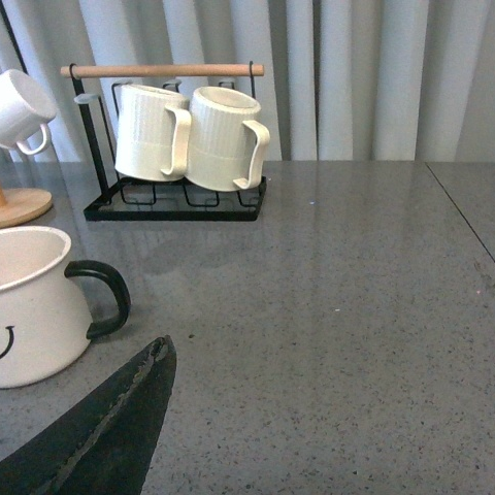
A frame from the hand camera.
Q: left or right to line up w/ the small white cup at (x=154, y=118)? Use a full sentence.
A: With the gripper as reference, the small white cup at (x=154, y=118) sits to the left.
Q: Please tell me the depth of the small white cup at (x=154, y=118) as seen from the camera. Give it in inches. Use a full sentence.
A: The depth of the small white cup at (x=154, y=118) is 17.9 inches.
